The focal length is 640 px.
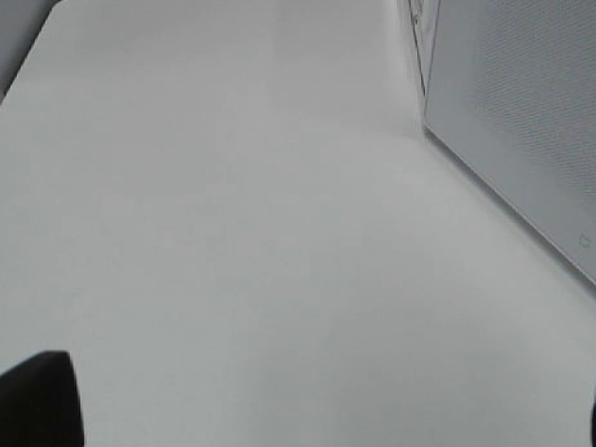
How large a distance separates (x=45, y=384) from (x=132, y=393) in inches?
11.49

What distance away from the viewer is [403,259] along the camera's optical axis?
0.443m

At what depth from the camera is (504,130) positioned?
0.441 metres

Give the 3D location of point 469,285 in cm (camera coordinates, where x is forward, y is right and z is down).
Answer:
(42.5, 11.6, 4.2)

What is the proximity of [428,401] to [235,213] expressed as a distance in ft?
0.660

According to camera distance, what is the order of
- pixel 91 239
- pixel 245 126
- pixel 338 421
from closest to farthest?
pixel 338 421
pixel 91 239
pixel 245 126

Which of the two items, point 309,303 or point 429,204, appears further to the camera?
point 429,204

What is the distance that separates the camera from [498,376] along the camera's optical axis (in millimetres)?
378

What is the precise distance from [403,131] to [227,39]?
21.8 cm

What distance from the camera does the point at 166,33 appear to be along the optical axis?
65.8 cm

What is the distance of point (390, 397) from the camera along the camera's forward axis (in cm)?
37.3

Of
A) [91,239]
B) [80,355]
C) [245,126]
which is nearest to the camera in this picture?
[80,355]

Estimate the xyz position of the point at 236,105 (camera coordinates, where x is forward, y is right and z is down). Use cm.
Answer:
(57.3, -5.4, -10.5)

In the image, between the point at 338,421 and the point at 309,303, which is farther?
the point at 309,303

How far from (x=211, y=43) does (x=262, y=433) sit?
41.1 centimetres

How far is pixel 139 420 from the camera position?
37.4cm

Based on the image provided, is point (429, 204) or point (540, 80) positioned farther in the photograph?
point (429, 204)

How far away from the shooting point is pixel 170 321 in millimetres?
420

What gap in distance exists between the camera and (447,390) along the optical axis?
37.4cm

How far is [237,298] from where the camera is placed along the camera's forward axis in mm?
429

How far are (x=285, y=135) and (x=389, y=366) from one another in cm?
23.3

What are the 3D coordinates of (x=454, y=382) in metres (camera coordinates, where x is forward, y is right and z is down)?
(0.377, 0.093, 0.095)

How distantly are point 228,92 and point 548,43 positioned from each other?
11.82 inches
